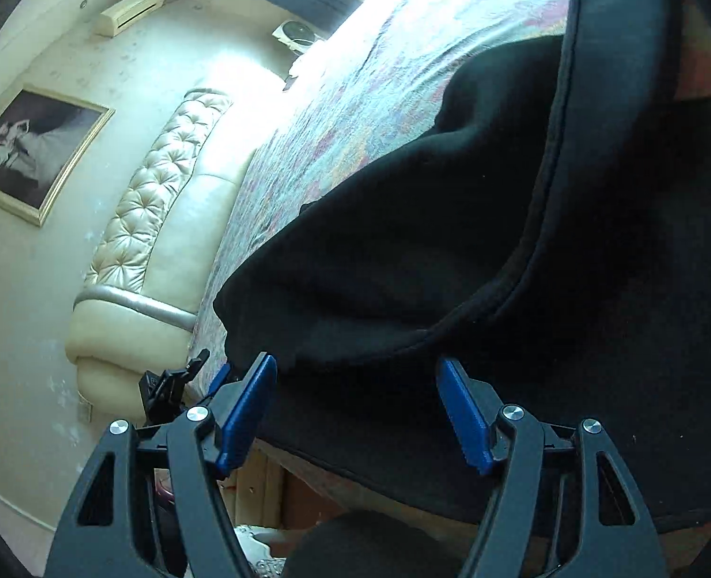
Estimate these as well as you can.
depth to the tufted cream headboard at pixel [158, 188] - 106.1cm
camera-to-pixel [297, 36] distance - 180.5cm
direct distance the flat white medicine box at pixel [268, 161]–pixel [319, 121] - no flat white medicine box in this image
